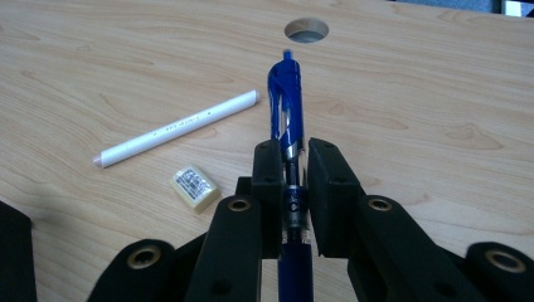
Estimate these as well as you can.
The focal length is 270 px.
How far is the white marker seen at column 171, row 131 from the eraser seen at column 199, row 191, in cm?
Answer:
I'd say 6.7 cm.
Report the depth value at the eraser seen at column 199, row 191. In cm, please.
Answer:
About 18.9 cm from the camera.
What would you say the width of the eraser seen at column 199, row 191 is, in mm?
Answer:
About 21 mm.
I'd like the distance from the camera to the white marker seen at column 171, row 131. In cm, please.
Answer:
Its depth is about 22.7 cm.
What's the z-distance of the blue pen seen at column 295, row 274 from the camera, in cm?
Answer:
The camera is 8.7 cm from the blue pen seen at column 295, row 274.
